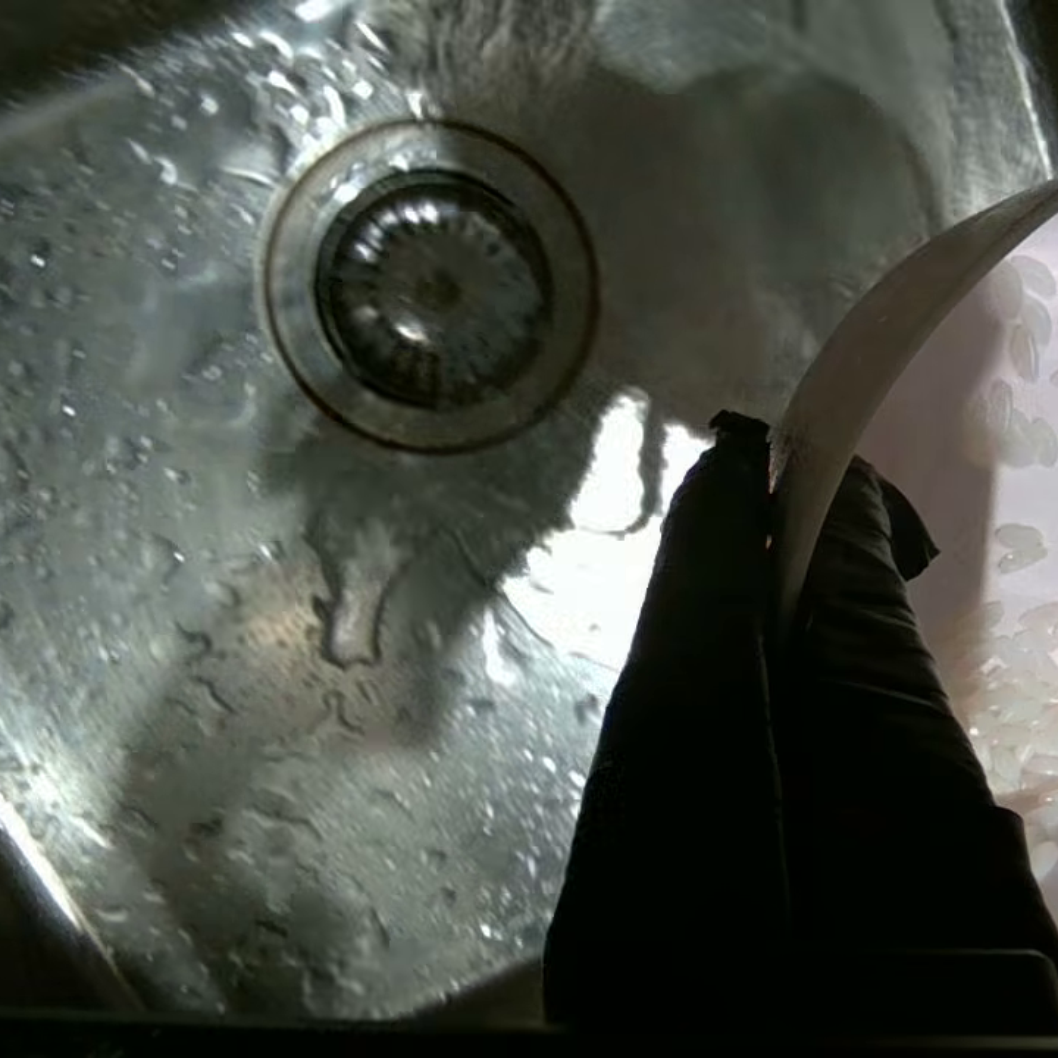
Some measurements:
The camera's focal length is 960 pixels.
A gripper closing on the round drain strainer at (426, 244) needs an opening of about 11.1 cm.
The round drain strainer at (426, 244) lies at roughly 32.9 cm from the camera.
